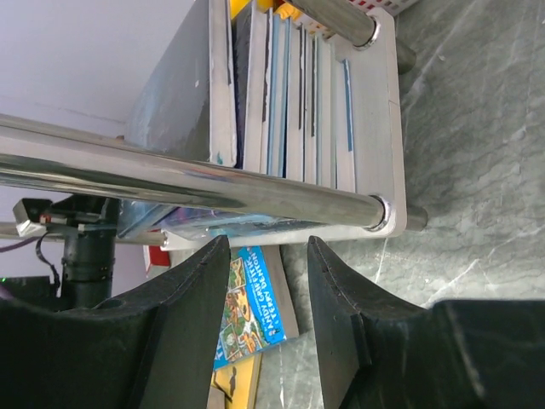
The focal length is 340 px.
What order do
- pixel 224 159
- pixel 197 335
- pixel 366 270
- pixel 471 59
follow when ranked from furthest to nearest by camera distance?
pixel 366 270 → pixel 471 59 → pixel 224 159 → pixel 197 335

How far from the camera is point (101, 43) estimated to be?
623 mm

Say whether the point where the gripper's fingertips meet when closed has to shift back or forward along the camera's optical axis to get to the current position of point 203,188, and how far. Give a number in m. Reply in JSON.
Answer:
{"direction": "forward", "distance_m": 0.020}

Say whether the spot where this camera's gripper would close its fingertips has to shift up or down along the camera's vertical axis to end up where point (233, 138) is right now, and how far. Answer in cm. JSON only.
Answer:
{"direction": "up", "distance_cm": 6.0}

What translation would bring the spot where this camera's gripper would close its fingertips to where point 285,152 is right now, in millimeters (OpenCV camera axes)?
(10, -54, 86)

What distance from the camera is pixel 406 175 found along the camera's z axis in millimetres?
318

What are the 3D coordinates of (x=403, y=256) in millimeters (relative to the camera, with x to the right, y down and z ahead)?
(116, 50, 312)

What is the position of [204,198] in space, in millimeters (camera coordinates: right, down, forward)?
(-38, -2, 173)

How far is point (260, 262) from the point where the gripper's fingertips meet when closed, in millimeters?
281

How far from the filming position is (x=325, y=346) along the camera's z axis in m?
0.092

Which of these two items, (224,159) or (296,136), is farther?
(296,136)

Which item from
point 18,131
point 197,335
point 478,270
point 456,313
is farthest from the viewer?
point 478,270

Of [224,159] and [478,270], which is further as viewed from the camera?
[478,270]

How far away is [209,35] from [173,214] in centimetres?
14.5

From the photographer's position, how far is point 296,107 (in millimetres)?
248

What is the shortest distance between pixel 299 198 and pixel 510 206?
166 millimetres

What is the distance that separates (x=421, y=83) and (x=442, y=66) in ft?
0.074

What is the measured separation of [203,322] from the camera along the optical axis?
0.335ft

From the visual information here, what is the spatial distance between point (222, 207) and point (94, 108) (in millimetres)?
816

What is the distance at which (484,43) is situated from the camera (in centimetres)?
27.6

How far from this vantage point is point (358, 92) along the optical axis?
0.963 feet

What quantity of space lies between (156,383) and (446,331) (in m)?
0.059

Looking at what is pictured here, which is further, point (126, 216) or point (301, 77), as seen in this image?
point (126, 216)

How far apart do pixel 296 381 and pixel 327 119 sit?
0.312 metres

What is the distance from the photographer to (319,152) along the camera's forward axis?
25.9 cm

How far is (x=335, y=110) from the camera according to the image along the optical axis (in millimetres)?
279

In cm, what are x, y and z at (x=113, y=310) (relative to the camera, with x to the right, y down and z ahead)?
(-3.4, 2.2, 6.8)
